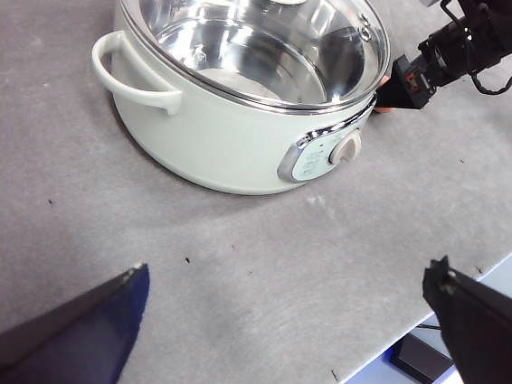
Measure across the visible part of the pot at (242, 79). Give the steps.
Actual size ≈ 21.9 cm
Edges: (103, 84), (377, 84)
Size in the image = 377 - 103 = 274 px
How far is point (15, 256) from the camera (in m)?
0.319
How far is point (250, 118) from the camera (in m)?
0.306
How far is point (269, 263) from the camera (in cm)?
38.3
